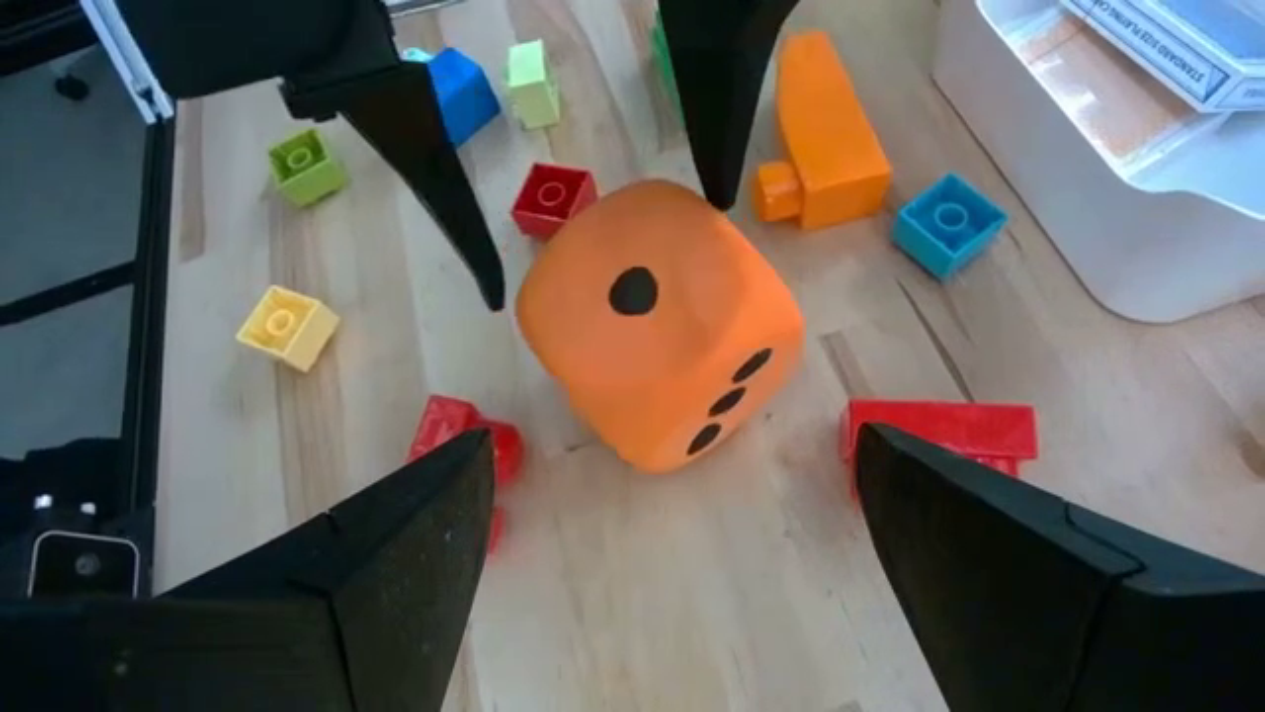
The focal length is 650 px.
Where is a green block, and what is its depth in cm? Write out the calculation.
Position in the image: (309, 177)
Edges: (290, 139), (320, 199)
Size in pixels = √((320 − 290)² + (199 − 139)²) = 67 px
True size ≈ 3.9 cm
Distance = focal length × true size / size in pixels = 650 × 3.9 / 67 = 37.8 cm
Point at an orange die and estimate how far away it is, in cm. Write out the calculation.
Position in the image: (661, 323)
Edges: (571, 398), (745, 240)
Size in pixels = √((745 − 571)² + (398 − 240)²) = 235 px
True size ≈ 7.7 cm
Distance = focal length × true size / size in pixels = 650 × 7.7 / 235 = 21.3 cm
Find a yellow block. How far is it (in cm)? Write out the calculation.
Position in the image: (291, 323)
Edges: (254, 309), (323, 343)
Size in pixels = √((323 − 254)² + (343 − 309)²) = 77 px
True size ≈ 3.7 cm
Distance = focal length × true size / size in pixels = 650 × 3.7 / 77 = 31.2 cm
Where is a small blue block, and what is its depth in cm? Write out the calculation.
Position in the image: (951, 220)
Edges: (913, 258), (979, 192)
Size in pixels = √((979 − 913)² + (258 − 192)²) = 93 px
True size ≈ 3.8 cm
Distance = focal length × true size / size in pixels = 650 × 3.8 / 93 = 26.6 cm
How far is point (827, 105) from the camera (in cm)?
29.8
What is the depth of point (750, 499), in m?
0.260
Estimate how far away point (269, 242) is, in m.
0.361
